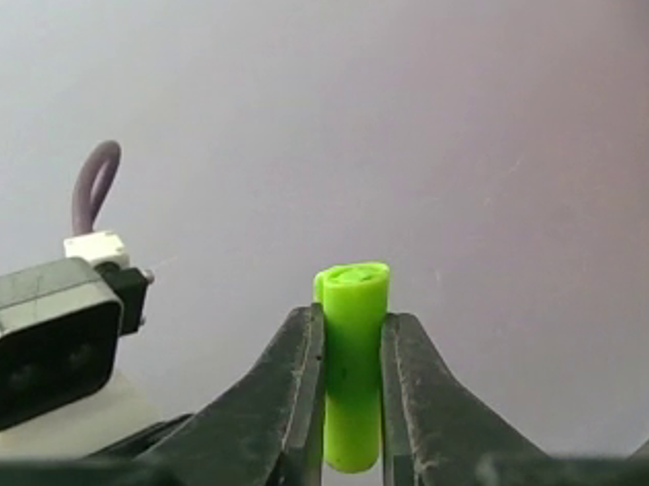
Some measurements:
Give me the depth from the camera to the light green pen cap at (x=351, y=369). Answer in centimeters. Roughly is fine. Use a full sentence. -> In this image, the depth of the light green pen cap at (x=351, y=369) is roughly 14 centimeters.
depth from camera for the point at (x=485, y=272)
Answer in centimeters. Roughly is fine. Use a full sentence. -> From the viewpoint of this photo, the point at (x=485, y=272) is 84 centimeters away.
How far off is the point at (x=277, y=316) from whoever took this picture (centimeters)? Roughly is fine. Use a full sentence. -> The range from the camera to the point at (x=277, y=316) is 81 centimeters.
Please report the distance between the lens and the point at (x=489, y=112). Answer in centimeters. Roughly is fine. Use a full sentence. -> The distance between the lens and the point at (x=489, y=112) is 83 centimeters.
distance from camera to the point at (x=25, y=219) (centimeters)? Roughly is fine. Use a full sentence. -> The distance between the lens and the point at (x=25, y=219) is 77 centimeters.
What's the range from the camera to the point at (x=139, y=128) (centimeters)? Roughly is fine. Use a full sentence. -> The depth of the point at (x=139, y=128) is 78 centimeters.
